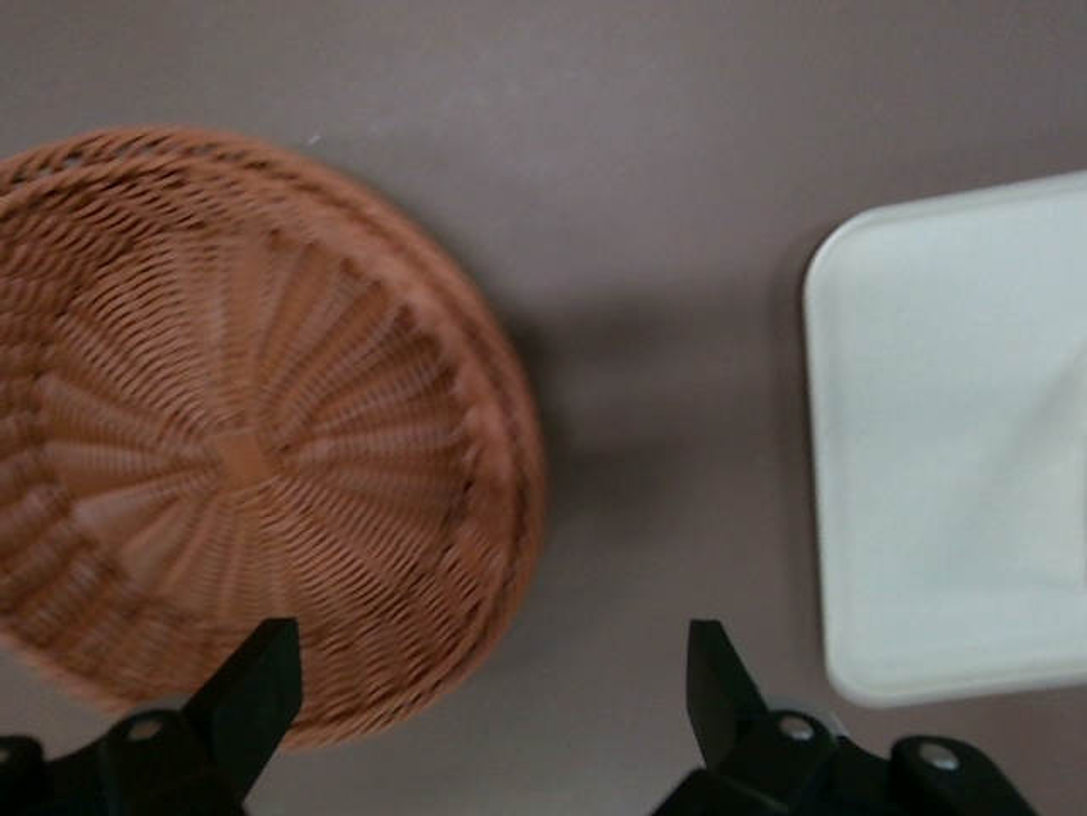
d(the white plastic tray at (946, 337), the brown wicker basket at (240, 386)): 34.1 cm
